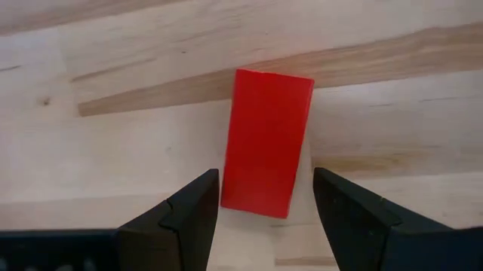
Say how far the tool tip is from the red bar block at pixel x=266, y=141. Reply in plain English.
=> From the end effector fingertips to the red bar block at pixel x=266, y=141 it is 19 millimeters.
